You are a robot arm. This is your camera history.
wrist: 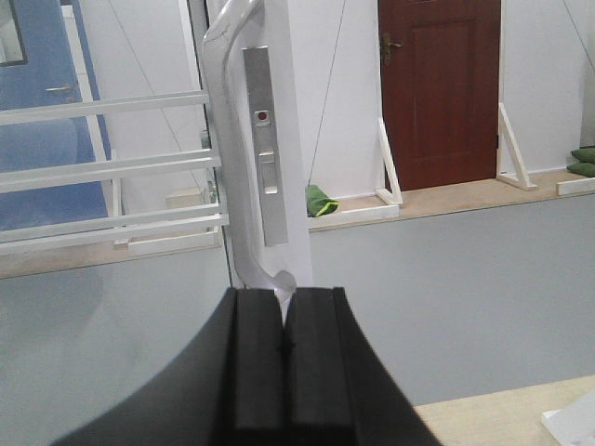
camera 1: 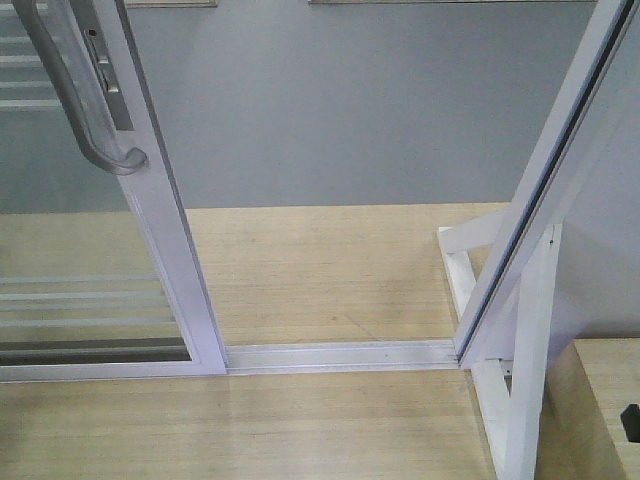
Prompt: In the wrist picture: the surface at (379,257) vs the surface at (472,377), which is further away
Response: the surface at (379,257)

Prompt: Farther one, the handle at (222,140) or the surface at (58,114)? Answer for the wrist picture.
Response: the surface at (58,114)

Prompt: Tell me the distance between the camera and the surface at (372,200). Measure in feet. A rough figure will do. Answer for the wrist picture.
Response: 11 feet

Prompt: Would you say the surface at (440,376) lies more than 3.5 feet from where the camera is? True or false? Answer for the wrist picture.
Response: true

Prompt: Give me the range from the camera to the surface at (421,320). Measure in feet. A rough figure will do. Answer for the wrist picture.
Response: 6 feet

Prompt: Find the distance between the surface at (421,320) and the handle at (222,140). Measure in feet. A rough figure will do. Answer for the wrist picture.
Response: 5 feet

